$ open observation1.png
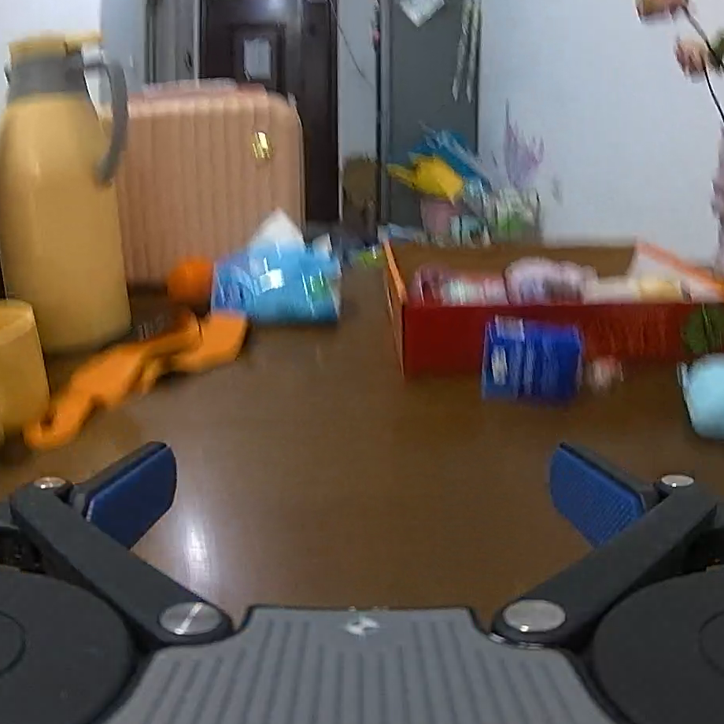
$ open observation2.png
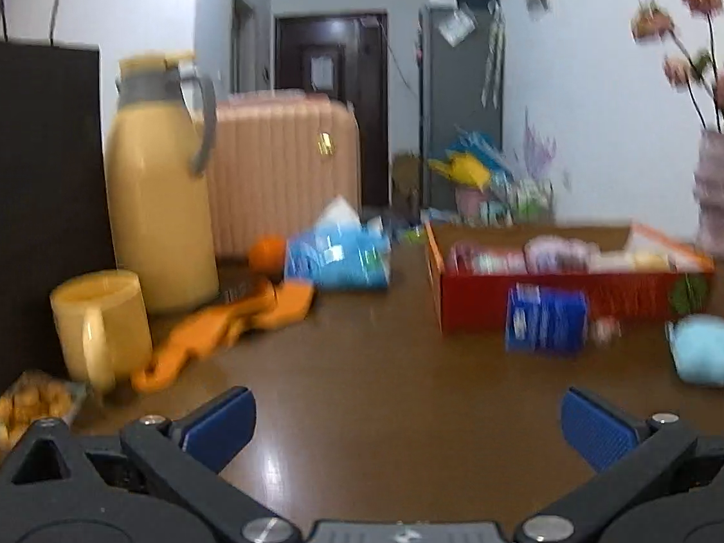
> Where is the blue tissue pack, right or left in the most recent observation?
Right.
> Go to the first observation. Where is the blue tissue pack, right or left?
Right.
